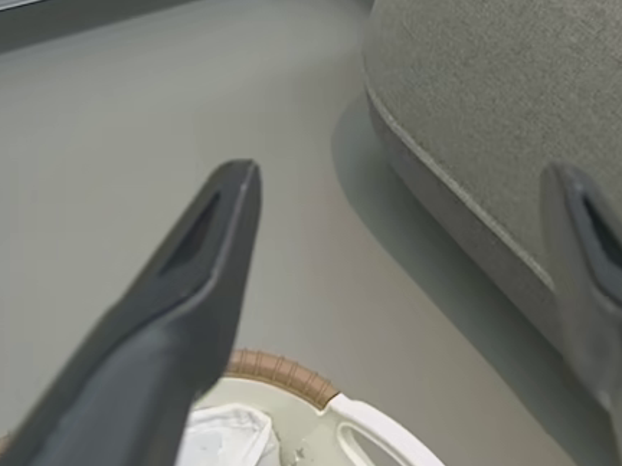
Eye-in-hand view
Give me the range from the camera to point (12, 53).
around 59.3 cm
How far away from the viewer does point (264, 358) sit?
around 31.1 cm
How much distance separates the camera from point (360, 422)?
around 29.7 cm
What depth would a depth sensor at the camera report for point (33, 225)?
around 50.3 cm
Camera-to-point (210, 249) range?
around 8.8 cm
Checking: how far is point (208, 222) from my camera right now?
around 9.4 cm
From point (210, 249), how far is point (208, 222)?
around 0.7 cm
